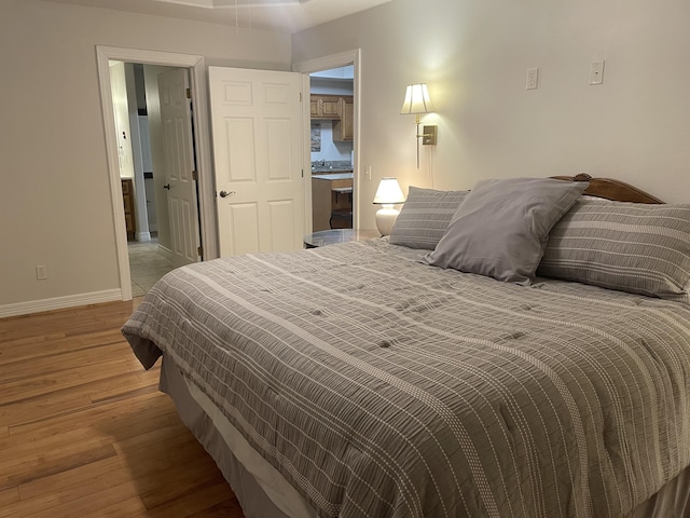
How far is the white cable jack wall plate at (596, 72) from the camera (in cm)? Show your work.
Edges: (598, 61), (595, 84)
Physical size ≈ 12.1 cm
Size in the image = √((598 − 595)² + (84 − 61)²) = 23 px
Focal length ≈ 490 px
Distance = focal length × physical size ÷ size in the image = 490 × 12.1 ÷ 23 = 257.8 cm
